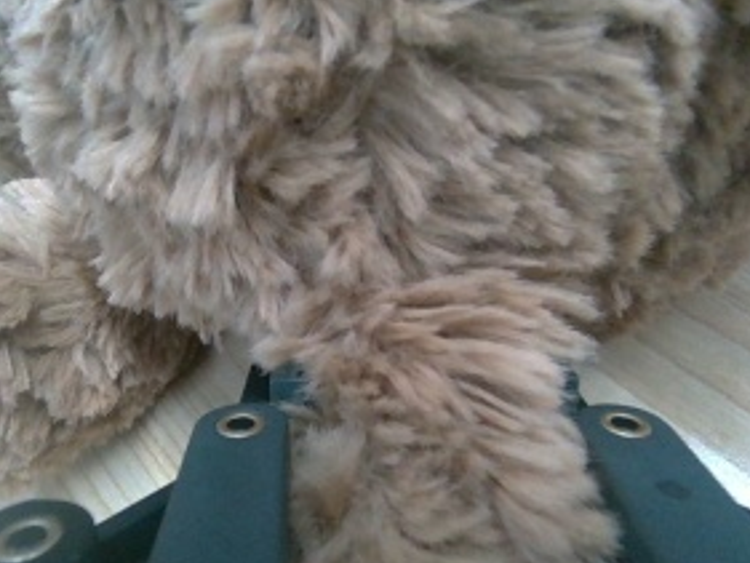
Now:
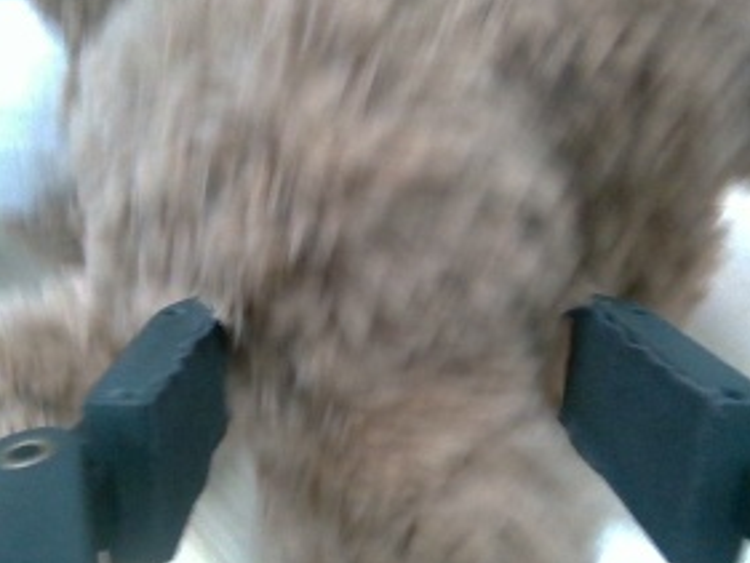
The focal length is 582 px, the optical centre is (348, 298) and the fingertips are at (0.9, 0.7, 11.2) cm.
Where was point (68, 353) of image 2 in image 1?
[25, 274]
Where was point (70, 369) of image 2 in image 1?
[30, 292]
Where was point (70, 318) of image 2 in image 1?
[22, 233]
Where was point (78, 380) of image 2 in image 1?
[41, 301]
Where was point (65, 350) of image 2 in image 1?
[21, 272]
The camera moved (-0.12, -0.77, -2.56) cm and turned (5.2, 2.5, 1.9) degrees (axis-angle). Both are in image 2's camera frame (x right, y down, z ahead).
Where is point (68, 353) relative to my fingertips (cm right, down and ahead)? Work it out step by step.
In image 1: (25, 274)
Lens distortion: small
Without the rotation = (25, 274) rotated by (-5.2, -2.5, -1.9) degrees = (-9, 338)
Shift in x = -9 - 68 = -77 px
Pixels from centre = -9 - 348 = -357 px
Depth = (focal length * move right - pixels from centre * move ahead) / shift = (582 * (-0.12) - (-357) * (-2.56)) / (-77) = (-69.84 - 913.92) / (-77) = -983.76 / (-77) = 12.8 cm
Right of the camera = (x - centre x) * depth / focal length = (68 - 348) * 12.8 / 582 = -6.2 cm
Down from the camera = (y - centre y) * depth / focal length = (353 - 298) * 12.8 / 582 = 1.2 cm
From the fingertips = (right, down, depth) - fingertips = (-6.2, 1.2, 12.8) - (0.9, 0.7, 11.2) = (-7.1, 0.5, 1.6) cm
Between the fingers? no
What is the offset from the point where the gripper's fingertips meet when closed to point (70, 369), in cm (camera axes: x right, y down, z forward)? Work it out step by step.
In image 1: (30, 292)
Lens distortion: small
Without the rotation = (30, 292) rotated by (-5.2, -2.5, -1.9) degrees = (-4, 357)
Shift in x = -4 - 70 = -74 px
Pixels from centre = -4 - 348 = -352 px
Depth = (focal length * move right - pixels from centre * move ahead) / shift = (582 * (-0.12) - (-352) * (-2.56)) / (-74) = (-69.84 - 901.12) / (-74) = -970.96 / (-74) = 13.1 cm
Right of the camera = (x - centre x) * depth / focal length = (70 - 348) * 13.1 / 582 = -6.3 cm
Down from the camera = (y - centre y) * depth / focal length = (369 - 298) * 13.1 / 582 = 1.6 cm
From the fingertips = (right, down, depth) - fingertips = (-6.3, 1.6, 13.1) - (0.9, 0.7, 11.2) = (-7.2, 0.9, 1.9) cm
Between the fingers? no
